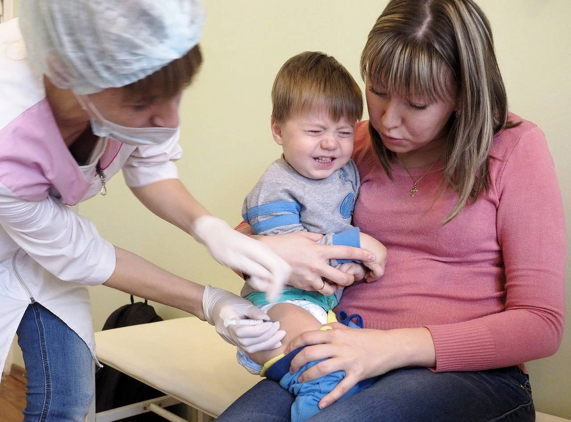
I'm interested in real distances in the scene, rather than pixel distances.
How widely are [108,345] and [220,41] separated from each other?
1.18 metres

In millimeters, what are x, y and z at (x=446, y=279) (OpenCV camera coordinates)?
(332, 141, 1204)

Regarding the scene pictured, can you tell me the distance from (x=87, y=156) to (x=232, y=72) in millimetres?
1123

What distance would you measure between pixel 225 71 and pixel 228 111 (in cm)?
15

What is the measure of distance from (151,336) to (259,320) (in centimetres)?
87

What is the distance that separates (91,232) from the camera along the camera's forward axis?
1170 mm

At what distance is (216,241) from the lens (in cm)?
114

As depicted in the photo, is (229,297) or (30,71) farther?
(229,297)

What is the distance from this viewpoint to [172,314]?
245cm

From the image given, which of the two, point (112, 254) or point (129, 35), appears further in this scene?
point (112, 254)

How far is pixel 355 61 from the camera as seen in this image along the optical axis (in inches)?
69.9

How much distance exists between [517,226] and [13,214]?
923mm

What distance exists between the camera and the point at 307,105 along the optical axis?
1.27 metres

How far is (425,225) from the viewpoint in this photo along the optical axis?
1.23m

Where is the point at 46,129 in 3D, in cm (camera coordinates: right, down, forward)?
(-41, -14, 99)

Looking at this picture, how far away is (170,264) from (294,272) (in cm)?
138

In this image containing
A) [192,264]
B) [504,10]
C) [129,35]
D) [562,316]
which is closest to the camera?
[129,35]

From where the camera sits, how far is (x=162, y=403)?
2178 millimetres

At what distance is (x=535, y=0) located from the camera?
4.60 feet

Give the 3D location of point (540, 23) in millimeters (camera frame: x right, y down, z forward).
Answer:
(613, -450, 1399)

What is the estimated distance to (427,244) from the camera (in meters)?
1.23

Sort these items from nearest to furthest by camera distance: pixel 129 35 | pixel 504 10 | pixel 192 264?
pixel 129 35, pixel 504 10, pixel 192 264

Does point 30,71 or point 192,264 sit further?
point 192,264
